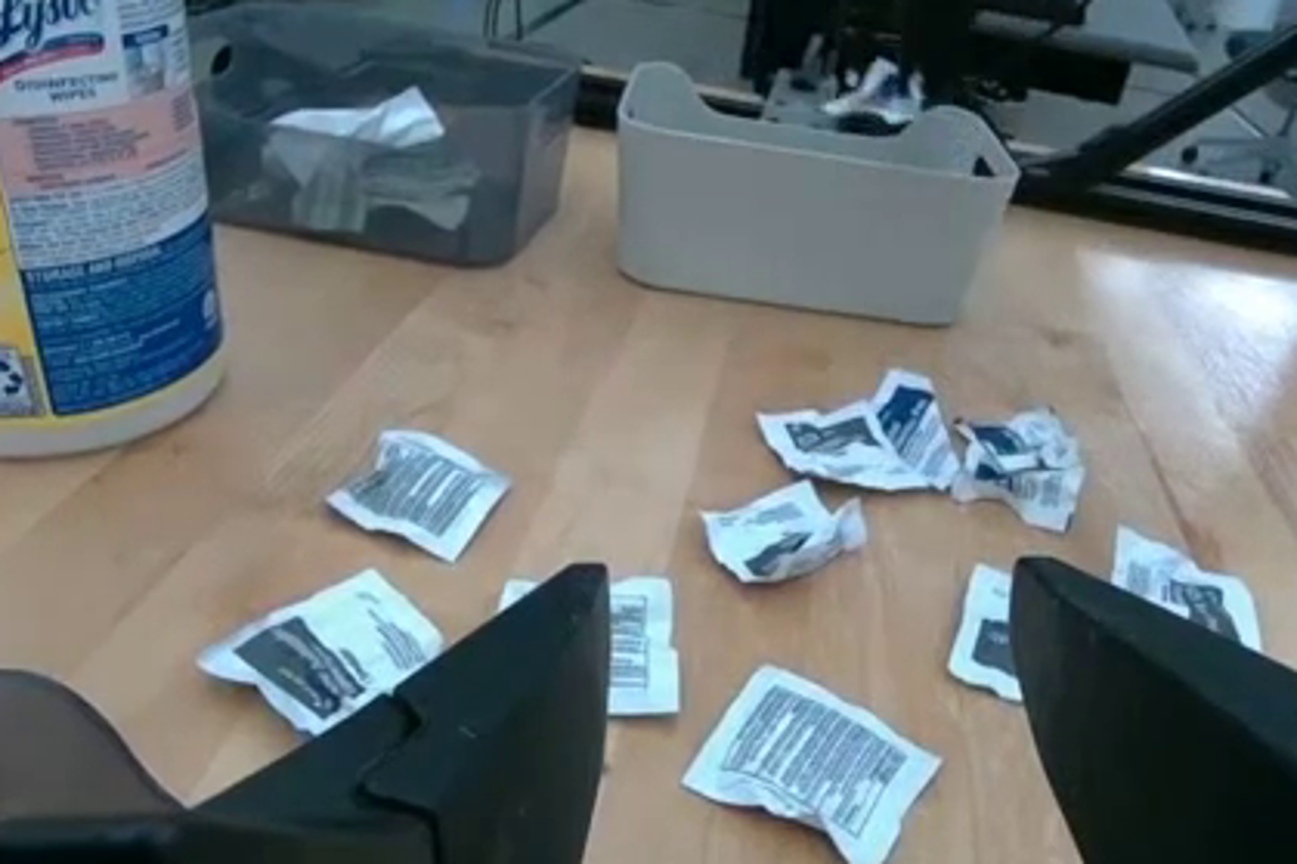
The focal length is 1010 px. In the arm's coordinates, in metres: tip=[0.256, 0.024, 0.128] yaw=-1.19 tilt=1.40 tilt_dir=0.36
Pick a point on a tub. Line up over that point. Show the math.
Tub: pixel (7, 131)
Spot straight below the gripper: below the image
Error right in the image ≈ -0.202 m
Error up in the image ≈ 0.187 m
Image right, in the arm's axes = (cos(yaw), sin(yaw)) = (cos(-1.19), sin(-1.19)) = (0.372, -0.928)
Image up, in the arm's axes = (-sin(yaw), cos(yaw)) = (0.928, 0.372)
Move = error right * image right + error up * image up = -0.202 * (0.372, -0.928) + 0.187 * (0.928, 0.372) = (0.098, 0.257) m
New position = tip + move = (0.256, 0.024) + (0.098, 0.257) = (0.354, 0.281) m
Length of the move = sqrt(0.098^2 + 0.257^2) = 0.275 m
Lined up before moving (within 0.02 m)? 0.275 >= 0.02, so no
